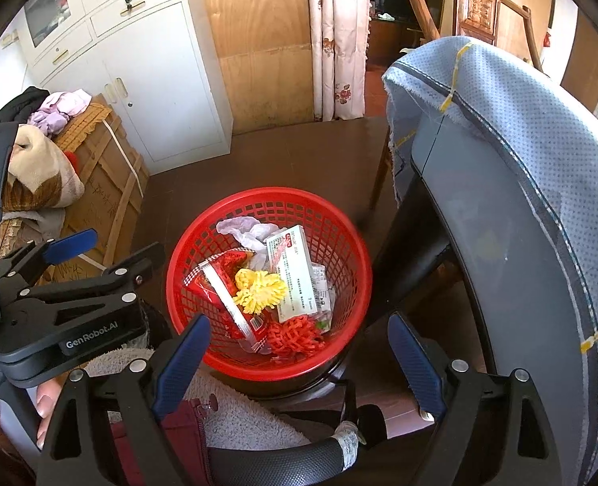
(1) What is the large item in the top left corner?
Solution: It is a white cabinet with doors and drawers.
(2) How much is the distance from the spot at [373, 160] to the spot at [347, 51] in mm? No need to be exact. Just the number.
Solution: 701
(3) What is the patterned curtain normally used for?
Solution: It is used to cover a doorway or window for privacy or shade.
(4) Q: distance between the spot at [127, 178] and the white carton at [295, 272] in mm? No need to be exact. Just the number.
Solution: 1081
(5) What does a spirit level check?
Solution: It checks whether a surface is perfectly horizontal or vertical.
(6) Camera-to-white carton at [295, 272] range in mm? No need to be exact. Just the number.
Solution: 266
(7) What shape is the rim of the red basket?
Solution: Round
